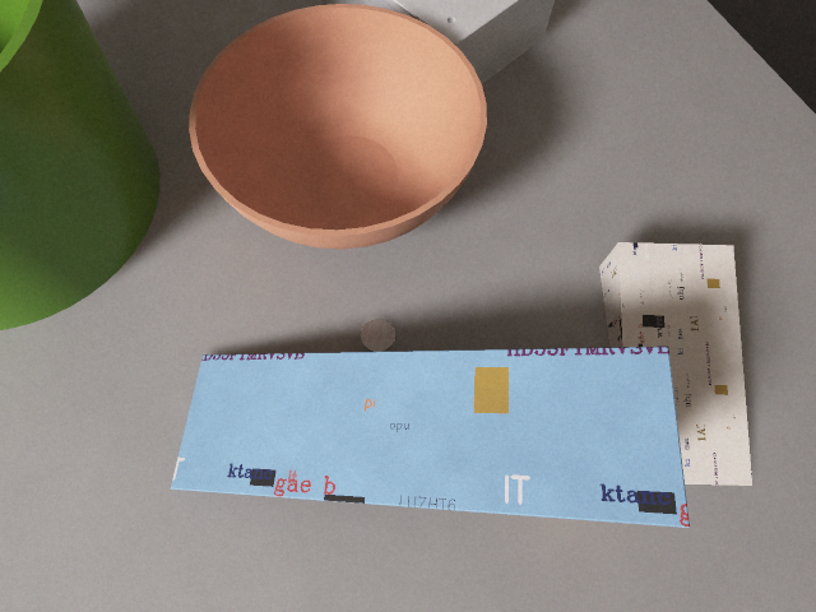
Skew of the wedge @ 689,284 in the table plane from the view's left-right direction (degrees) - 89 deg
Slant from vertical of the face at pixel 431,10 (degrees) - 90 deg
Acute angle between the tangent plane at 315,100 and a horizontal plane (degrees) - 48 deg
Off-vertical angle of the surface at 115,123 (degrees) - 4 deg
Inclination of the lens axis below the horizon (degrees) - 67 deg
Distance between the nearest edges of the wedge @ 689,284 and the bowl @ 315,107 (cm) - 8 cm
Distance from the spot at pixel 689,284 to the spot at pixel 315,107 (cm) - 23 cm
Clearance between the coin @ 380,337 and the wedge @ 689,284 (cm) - 11 cm
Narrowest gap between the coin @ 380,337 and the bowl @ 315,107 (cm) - 4 cm
